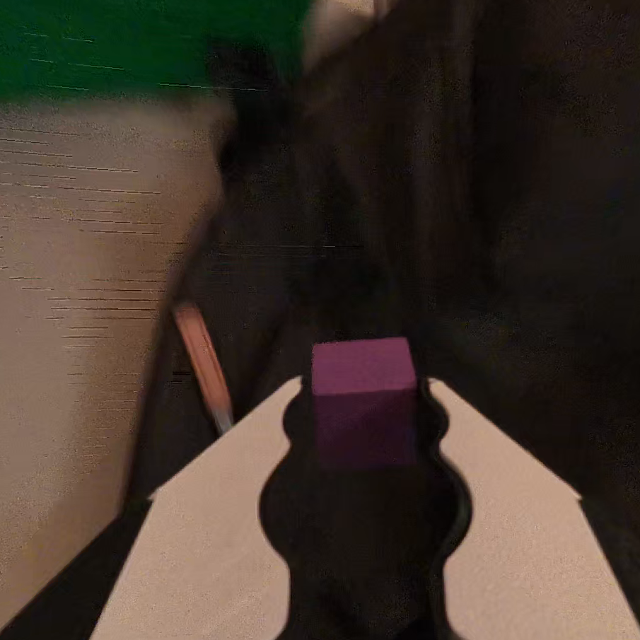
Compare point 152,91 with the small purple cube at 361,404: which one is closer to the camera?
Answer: the small purple cube at 361,404
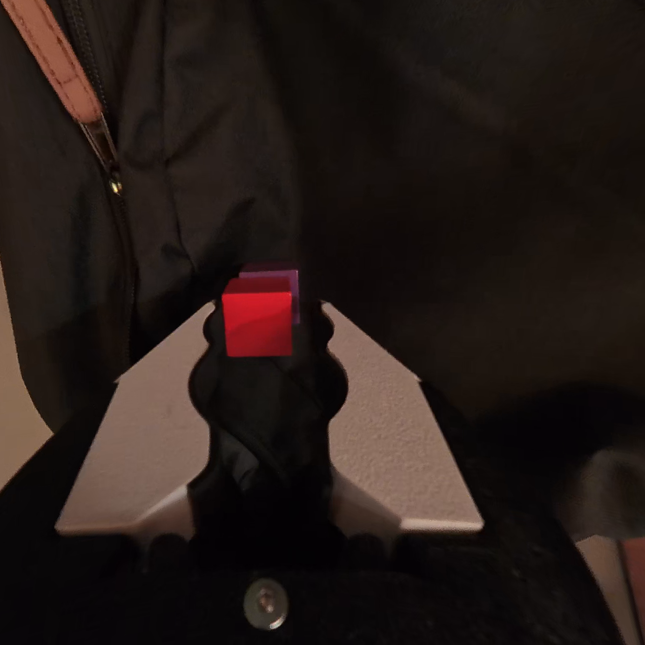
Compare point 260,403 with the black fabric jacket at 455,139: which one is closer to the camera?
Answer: the black fabric jacket at 455,139
